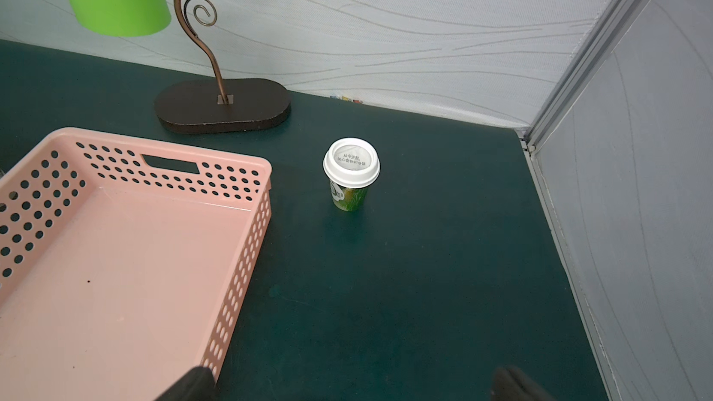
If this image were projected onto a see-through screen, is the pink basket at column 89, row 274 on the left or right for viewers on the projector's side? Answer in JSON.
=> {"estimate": "left"}
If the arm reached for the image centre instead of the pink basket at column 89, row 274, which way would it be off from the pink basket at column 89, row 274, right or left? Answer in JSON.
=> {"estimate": "right"}
